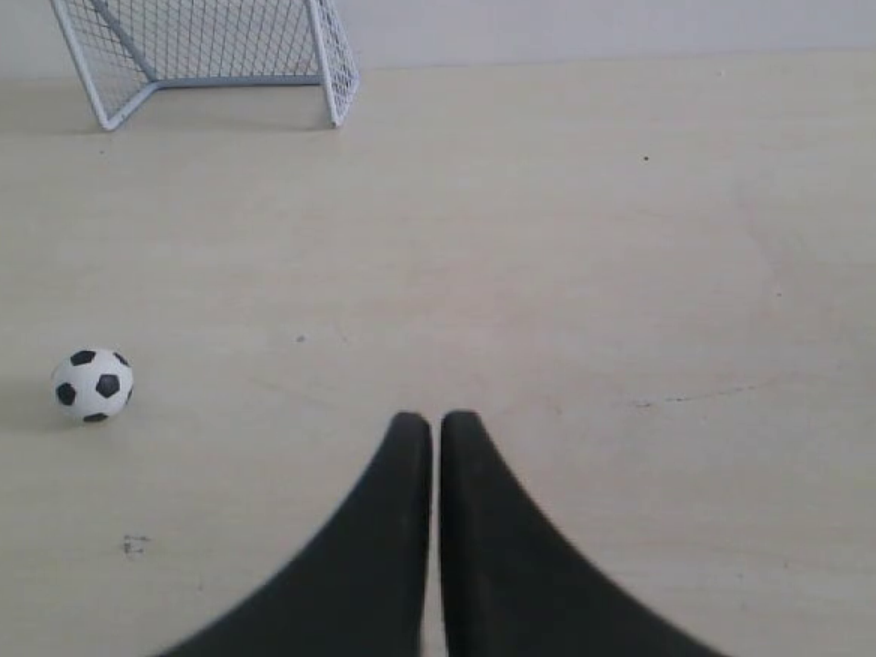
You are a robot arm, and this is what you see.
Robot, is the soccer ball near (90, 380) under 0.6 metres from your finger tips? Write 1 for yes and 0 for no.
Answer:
1
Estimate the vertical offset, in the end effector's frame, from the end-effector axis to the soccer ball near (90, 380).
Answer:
down by 0.092 metres
